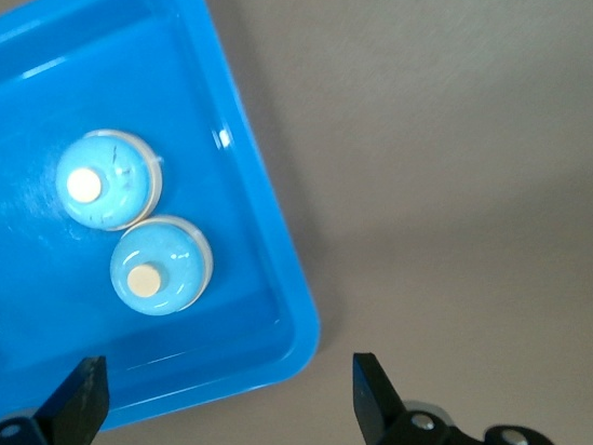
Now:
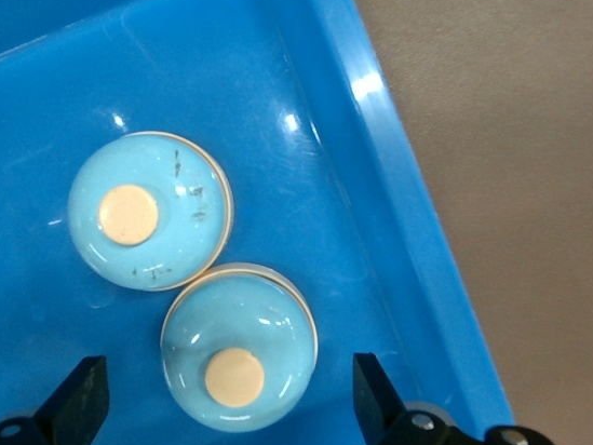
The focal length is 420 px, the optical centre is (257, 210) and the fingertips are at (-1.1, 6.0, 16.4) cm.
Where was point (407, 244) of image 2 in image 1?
[255, 215]
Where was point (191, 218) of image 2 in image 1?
[122, 188]
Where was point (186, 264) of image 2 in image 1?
[121, 215]
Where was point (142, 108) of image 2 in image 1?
[105, 112]
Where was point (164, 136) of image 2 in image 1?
[112, 136]
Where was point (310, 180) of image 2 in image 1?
[211, 163]
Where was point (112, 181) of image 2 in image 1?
[76, 165]
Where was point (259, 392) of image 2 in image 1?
[158, 289]
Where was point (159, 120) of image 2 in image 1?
[117, 120]
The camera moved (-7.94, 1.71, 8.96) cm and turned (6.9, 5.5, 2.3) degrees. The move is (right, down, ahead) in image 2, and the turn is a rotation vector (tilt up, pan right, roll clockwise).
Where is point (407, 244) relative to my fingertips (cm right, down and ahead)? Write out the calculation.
Same point in image 1: (255, 215)
Lens distortion: small
Corrected for the turn = (255, 215) rotated by (-6.9, -5.5, -2.3) degrees = (216, 267)
Parallax in x = 216 - 407 = -191 px
Pixels from centre = 216 - 257 = -41 px
Depth = (focal length * move right - pixels from centre * move ahead) / parallax = (420 * (-7.94) - (-41) * 8.96) / (-191) = (-3334.8 - (-367.36)) / (-191) = -2967.44 / (-191) = 15.5 cm
Right of the camera = (x - centre x) * depth / focal length = (407 - 257) * 15.5 / 420 = 5.5 cm
Down from the camera = (y - centre y) * depth / focal length = (244 - 210) * 15.5 / 420 = 1.3 cm
Offset = (right, down, depth) - fingertips = (5.5, 1.3, 15.5) - (-1.1, 6.0, 16.4) = (6.6, -4.7, -0.9) cm
Would closing now pinch that exact spot? no
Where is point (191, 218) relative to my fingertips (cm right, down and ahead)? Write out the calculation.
Same point in image 1: (122, 188)
Lens distortion: small
Corrected for the turn = (122, 188) rotated by (-6.9, -5.5, -2.3) degrees = (76, 245)
Parallax in x = 76 - 191 = -115 px
Pixels from centre = 76 - 257 = -181 px
Depth = (focal length * move right - pixels from centre * move ahead) / parallax = (420 * (-7.94) - (-181) * 8.96) / (-115) = (-3334.8 - (-1621.76)) / (-115) = -1713.04 / (-115) = 14.9 cm
Right of the camera = (x - centre x) * depth / focal length = (191 - 257) * 14.9 / 420 = -2.3 cm
Down from the camera = (y - centre y) * depth / focal length = (218 - 210) * 14.9 / 420 = 0.3 cm
Offset = (right, down, depth) - fingertips = (-2.3, 0.3, 14.9) - (-1.1, 6.0, 16.4) = (-1.2, -5.7, -1.5) cm
Would closing now pinch that exact spot? no
